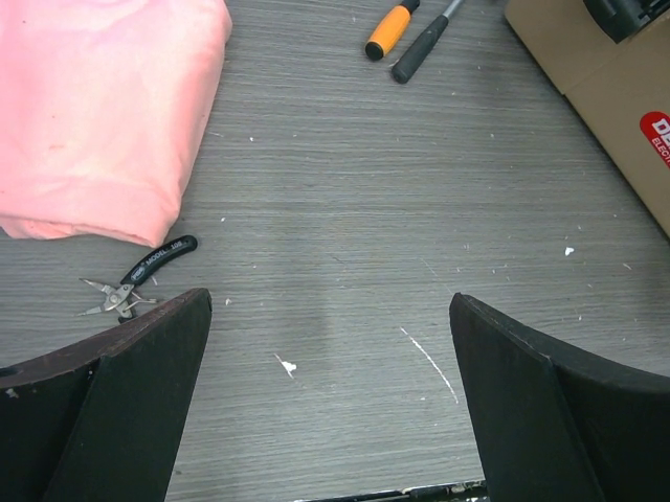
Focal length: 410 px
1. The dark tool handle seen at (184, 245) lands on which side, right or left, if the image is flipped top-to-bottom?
left
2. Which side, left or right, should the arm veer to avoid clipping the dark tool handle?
right
